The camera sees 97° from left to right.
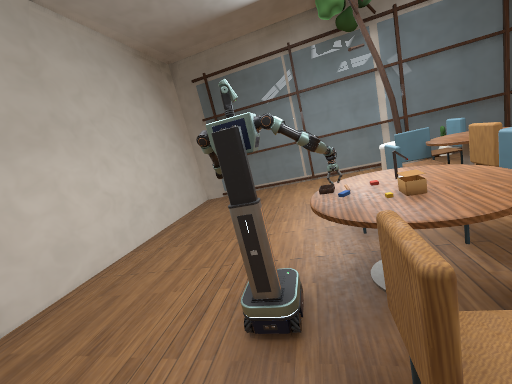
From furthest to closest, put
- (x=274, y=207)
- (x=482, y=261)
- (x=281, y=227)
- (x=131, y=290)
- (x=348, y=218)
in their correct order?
(x=274, y=207)
(x=281, y=227)
(x=131, y=290)
(x=482, y=261)
(x=348, y=218)

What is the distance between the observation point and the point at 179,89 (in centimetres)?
648.6

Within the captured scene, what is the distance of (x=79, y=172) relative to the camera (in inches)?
137.07

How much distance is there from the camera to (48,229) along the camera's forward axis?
116.80 inches

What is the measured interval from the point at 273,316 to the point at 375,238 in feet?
5.28

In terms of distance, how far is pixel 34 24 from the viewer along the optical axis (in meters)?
3.24

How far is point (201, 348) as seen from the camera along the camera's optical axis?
1.65 meters

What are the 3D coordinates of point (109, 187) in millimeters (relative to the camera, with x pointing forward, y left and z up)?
(3929, 2523, 78)

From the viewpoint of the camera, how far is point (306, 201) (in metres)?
4.51

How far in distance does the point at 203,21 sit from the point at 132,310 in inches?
210.56

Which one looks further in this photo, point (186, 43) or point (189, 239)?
point (186, 43)

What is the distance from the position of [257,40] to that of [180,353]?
253.63 inches

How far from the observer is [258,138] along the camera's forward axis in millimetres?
1557

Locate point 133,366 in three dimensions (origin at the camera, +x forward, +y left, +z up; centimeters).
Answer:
(163.8, 88.0, -125.3)

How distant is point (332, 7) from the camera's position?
4.10 metres

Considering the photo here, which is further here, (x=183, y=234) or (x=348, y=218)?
(x=183, y=234)

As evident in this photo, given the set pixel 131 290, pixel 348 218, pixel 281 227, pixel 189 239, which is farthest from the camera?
pixel 189 239

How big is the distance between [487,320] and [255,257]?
1.11 meters

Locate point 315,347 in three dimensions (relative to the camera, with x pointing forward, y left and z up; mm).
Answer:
(1445, -377, -985)

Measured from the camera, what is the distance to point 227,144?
1392 millimetres

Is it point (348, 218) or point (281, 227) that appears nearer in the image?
point (348, 218)

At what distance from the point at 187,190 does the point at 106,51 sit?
3371mm

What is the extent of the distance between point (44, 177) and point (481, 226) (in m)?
5.15
